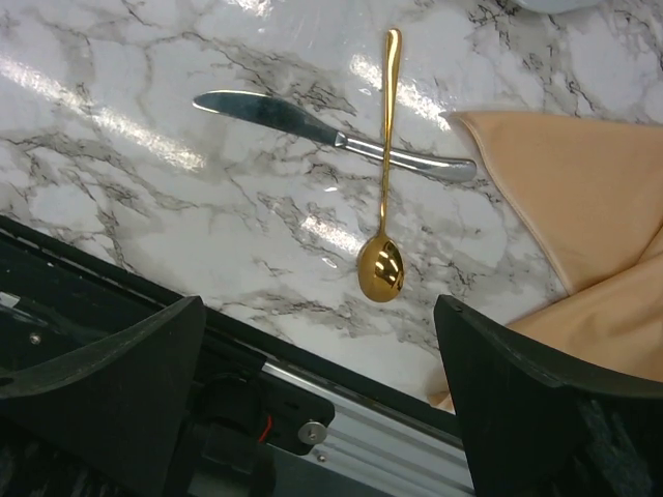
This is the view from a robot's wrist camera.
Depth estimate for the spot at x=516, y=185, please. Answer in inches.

approx. 13.1 in

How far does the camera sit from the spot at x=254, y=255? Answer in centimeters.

approx. 34.9 cm

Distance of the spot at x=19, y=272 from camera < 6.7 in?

no

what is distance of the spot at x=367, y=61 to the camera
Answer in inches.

approx. 11.7 in

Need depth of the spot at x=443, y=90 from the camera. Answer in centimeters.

approx. 30.7 cm

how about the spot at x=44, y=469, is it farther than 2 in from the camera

yes

